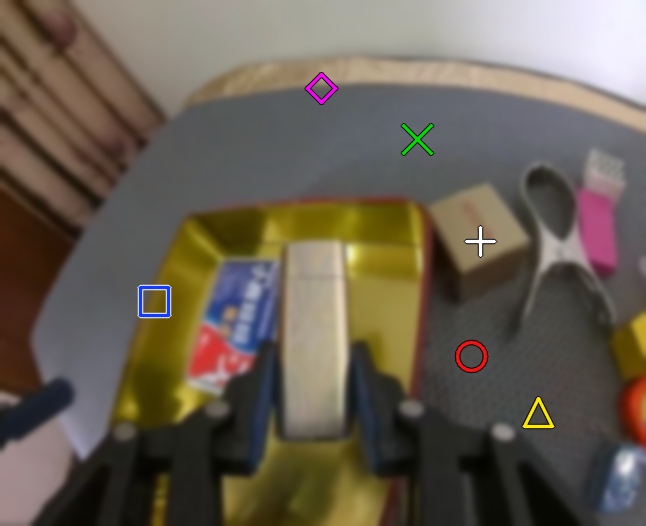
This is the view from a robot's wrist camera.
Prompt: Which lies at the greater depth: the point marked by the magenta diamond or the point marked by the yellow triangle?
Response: the point marked by the magenta diamond

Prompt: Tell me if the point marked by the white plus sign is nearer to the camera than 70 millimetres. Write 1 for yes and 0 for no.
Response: 0

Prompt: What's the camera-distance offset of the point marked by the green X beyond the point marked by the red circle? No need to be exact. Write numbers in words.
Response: ninety-six millimetres

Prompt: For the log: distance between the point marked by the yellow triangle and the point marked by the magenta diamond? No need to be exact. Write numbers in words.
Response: three hundred eighty-eight millimetres

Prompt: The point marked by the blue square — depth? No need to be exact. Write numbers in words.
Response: one hundred ninety-two millimetres

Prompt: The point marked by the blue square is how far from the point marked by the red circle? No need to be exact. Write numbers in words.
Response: two hundred six millimetres

